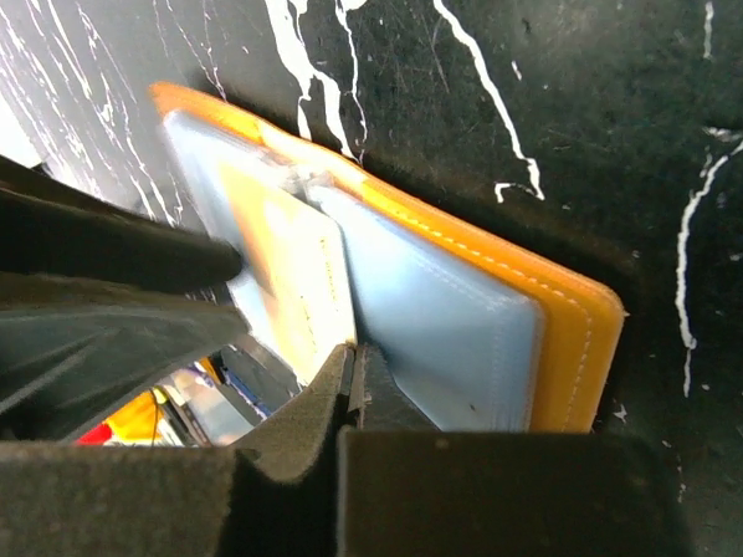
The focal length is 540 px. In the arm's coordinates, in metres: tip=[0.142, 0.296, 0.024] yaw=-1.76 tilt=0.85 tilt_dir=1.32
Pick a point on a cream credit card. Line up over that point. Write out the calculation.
Cream credit card: at (292, 236)
Spot straight below the gripper: (387, 332)
Error right in the image ≈ -0.024 m
Error up in the image ≈ 0.028 m
Image right, in the arm's axes = (cos(yaw), sin(yaw)) = (cos(-1.76), sin(-1.76)) = (-0.188, -0.982)
Image up, in the arm's axes = (-sin(yaw), cos(yaw)) = (0.982, -0.188)
Move = error right × image right + error up × image up = -0.024 × (-0.188, -0.982) + 0.028 × (0.982, -0.188) = (0.032, 0.018) m
New position = tip + move = (0.142, 0.296) + (0.032, 0.018) = (0.174, 0.314) m
Distance to move = √(0.032² + 0.018²) = 0.037 m
Lined up before moving (within 0.02 m)? 0.037 ≥ 0.02, so no
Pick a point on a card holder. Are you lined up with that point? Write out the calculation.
Card holder: at (582, 307)
Spot straight below the gripper: (387, 332)
Error right in the image ≈ 0.050 m
Error up in the image ≈ 0.058 m
Image right, in the arm's axes = (cos(yaw), sin(yaw)) = (cos(-1.76), sin(-1.76)) = (-0.188, -0.982)
Image up, in the arm's axes = (-sin(yaw), cos(yaw)) = (0.982, -0.188)
Move = error right × image right + error up × image up = 0.050 × (-0.188, -0.982) + 0.058 × (0.982, -0.188) = (0.048, -0.060) m
New position = tip + move = (0.142, 0.296) + (0.048, -0.060) = (0.190, 0.236) m
Distance to move = √(0.048² + (-0.060)²) = 0.077 m
Lined up (within 0.02 m)? 0.077 ≥ 0.02, so no
